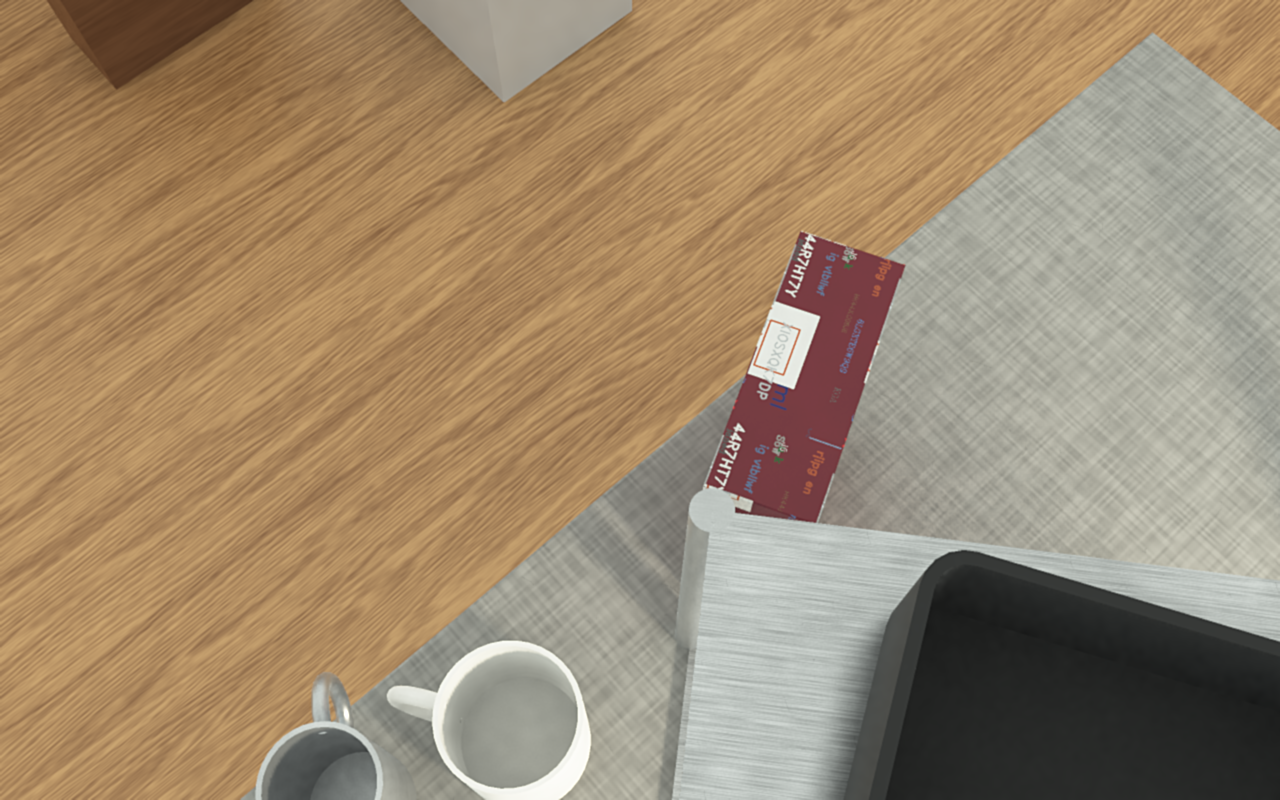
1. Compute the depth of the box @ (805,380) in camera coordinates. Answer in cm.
66.0
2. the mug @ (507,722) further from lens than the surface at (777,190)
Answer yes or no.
no
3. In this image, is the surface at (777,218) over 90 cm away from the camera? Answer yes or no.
yes
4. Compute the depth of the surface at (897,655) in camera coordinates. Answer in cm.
49.9
